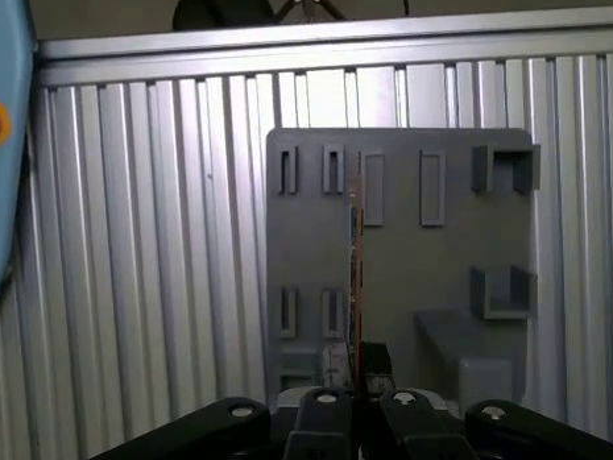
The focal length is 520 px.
### i need the depth for the spot at pixel column 19, row 226
(a) 27.2 cm
(b) 65.9 cm
(c) 42.3 cm
(d) 102.7 cm
(c)

### I want to know how far the spot at pixel column 401, row 34 is from the camera.
(a) 77.6 cm
(b) 40.1 cm
(b)

### Is the grey holder plate @ column 417, row 264 less than 32 cm away from where the picture was taken?
(a) Yes
(b) No
(b)

### what depth is the spot at pixel column 582, row 331 at
(a) 7.8 cm
(b) 23.9 cm
(c) 13.7 cm
(d) 42.0 cm
(d)

### Looking at this photo, what's the depth of the spot at pixel column 274, row 447?
(a) 24.3 cm
(b) 7.7 cm
(c) 11.3 cm
(d) 16.6 cm
(c)

### Distance from the spot at pixel column 4, row 34 to the spot at pixel column 274, row 447?
(a) 18.8 cm
(b) 37.7 cm
(b)

### The spot at pixel column 179, row 20 is how far from the camera?
(a) 190.6 cm
(b) 115.9 cm
(b)

